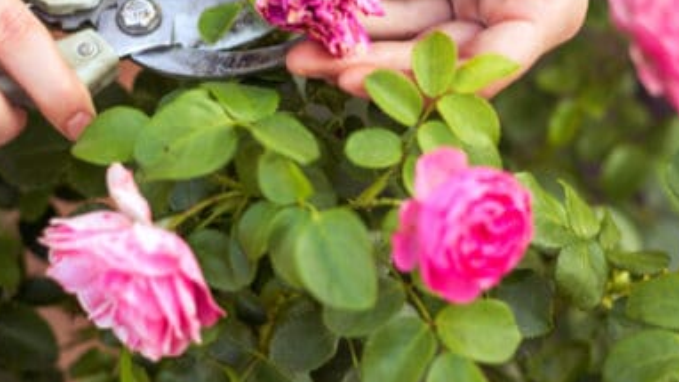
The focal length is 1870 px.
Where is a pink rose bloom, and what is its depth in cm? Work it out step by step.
Pixel: (132, 272)
Edges: (80, 215), (192, 340)
Apparent span = sqrt((192 - 80)**2 + (340 - 215)**2) = 168 px
Physical span ~ 5.5 cm
Distance = focal length * physical span / apparent span = 1870 * 5.5 / 168 = 61.2 cm
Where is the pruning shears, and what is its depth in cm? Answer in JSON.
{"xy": [82, 48], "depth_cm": 70.6}
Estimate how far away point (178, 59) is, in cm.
71.7
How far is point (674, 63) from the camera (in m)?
0.917
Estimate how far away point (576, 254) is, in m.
0.685
